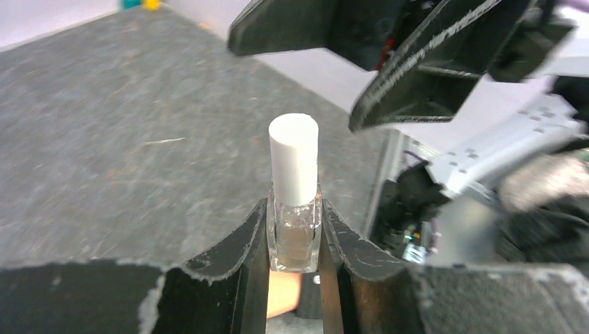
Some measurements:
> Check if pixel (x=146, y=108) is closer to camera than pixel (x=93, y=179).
No
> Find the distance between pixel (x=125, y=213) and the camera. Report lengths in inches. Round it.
Approx. 17 inches
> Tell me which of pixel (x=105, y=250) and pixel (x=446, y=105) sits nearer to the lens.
Pixel (x=446, y=105)
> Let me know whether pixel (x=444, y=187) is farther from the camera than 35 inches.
No
